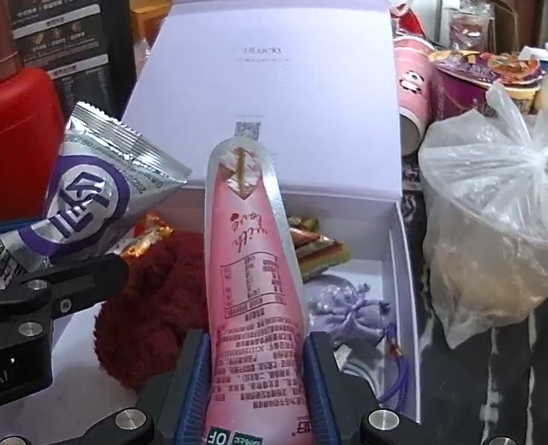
**Where along the depth axis is the surface at (280, 385), counting from the camera?
(a) 10 cm
(b) 2 cm
(c) 5 cm**
(a) 10 cm

**Not the pixel distance, the real one: how far is the surface at (280, 385) from the surface at (167, 71)?
(a) 30 cm
(b) 12 cm
(c) 19 cm
(d) 8 cm**
(a) 30 cm

**How far is the surface at (342, 312) from where the picture was taken?
(a) 34 cm
(b) 21 cm**
(b) 21 cm

**Distance from camera: which is greater, the surface at (322, 7) or the surface at (478, 21)?
(a) the surface at (322, 7)
(b) the surface at (478, 21)**
(b) the surface at (478, 21)

**What distance separates the surface at (167, 71) from the camera?
(a) 7 cm
(b) 33 cm
(c) 15 cm**
(b) 33 cm

**What depth does the camera see the surface at (410, 24) at?
(a) 61 cm
(b) 116 cm
(c) 419 cm
(d) 220 cm**
(a) 61 cm

**Report the depth value at the surface at (413, 319).
(a) 9 cm
(b) 13 cm
(c) 18 cm**
(c) 18 cm

